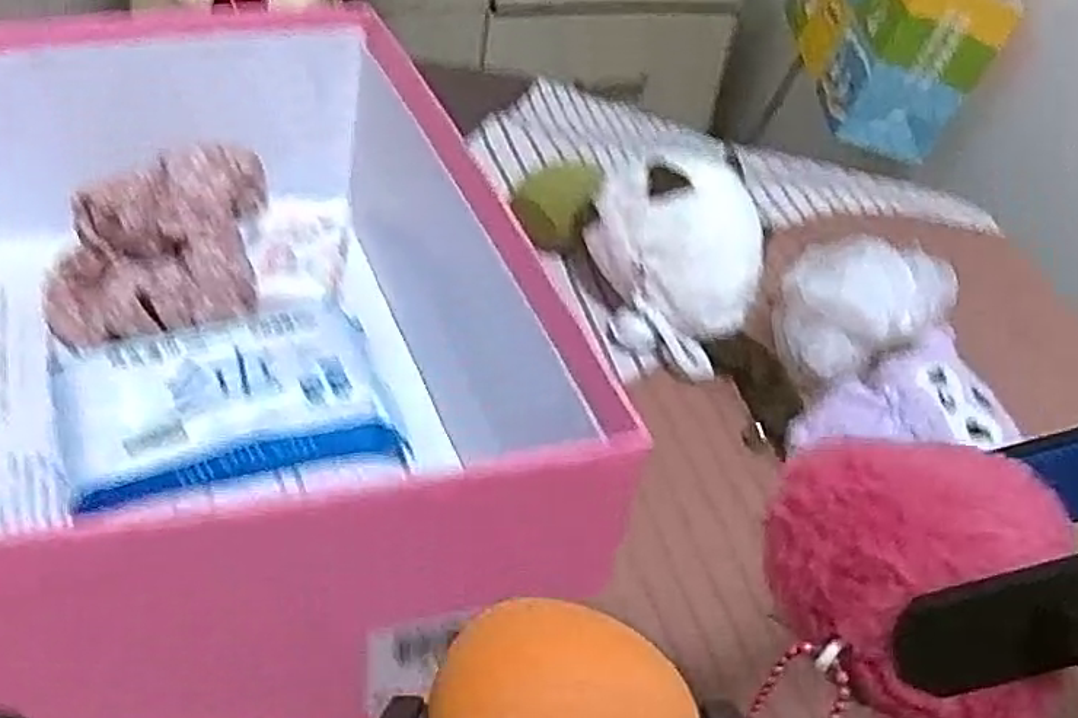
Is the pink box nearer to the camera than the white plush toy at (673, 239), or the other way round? Of the white plush toy at (673, 239) and the pink box, the lower depth value goes to the pink box.
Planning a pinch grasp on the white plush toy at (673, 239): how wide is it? A grasp on the white plush toy at (673, 239) requires a jaw opening of about 78 mm.
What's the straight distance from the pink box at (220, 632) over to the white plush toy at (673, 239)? A straight line from the pink box at (220, 632) to the white plush toy at (673, 239) would be 277 mm long.
